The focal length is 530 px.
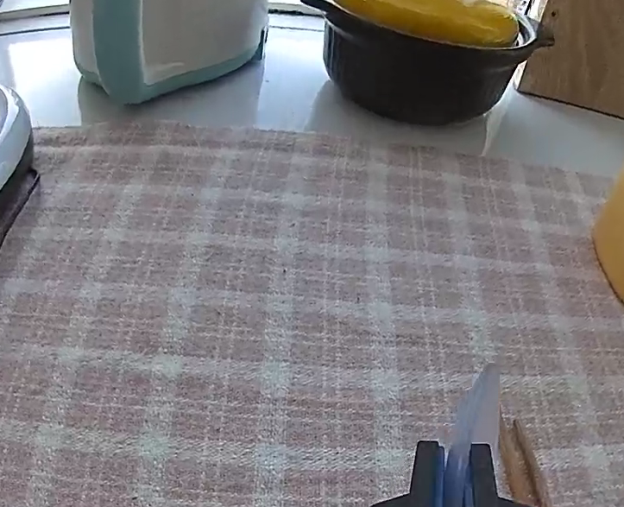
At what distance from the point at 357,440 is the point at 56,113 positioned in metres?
0.329

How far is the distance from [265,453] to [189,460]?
32 millimetres

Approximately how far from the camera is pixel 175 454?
200 mm

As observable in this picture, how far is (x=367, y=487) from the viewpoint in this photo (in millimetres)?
195

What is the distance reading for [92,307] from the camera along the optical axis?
248mm

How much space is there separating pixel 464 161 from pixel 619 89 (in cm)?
23.3

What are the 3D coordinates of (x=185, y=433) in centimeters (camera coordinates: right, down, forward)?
(-5.5, 7.1, 20.7)

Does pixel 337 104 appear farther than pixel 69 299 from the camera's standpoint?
Yes

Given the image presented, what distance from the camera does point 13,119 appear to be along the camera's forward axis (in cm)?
31.0

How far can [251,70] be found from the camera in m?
0.428

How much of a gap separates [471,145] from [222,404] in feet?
0.874

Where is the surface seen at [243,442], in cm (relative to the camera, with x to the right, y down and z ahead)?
(-3.0, 7.4, 20.6)

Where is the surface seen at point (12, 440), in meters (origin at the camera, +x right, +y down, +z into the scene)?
(-0.136, 0.073, 0.196)

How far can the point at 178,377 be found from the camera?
0.225 meters

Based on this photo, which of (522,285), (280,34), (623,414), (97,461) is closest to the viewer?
(97,461)

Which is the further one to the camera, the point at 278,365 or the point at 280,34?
the point at 280,34

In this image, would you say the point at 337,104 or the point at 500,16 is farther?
the point at 337,104

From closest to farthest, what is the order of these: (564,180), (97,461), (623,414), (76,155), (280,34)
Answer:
(97,461)
(623,414)
(76,155)
(564,180)
(280,34)

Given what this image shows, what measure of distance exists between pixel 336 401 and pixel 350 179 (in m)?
0.154

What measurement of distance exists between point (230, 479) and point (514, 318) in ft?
0.539

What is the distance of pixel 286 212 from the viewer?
30.4cm

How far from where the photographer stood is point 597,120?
0.451 meters

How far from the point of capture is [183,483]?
0.191 m
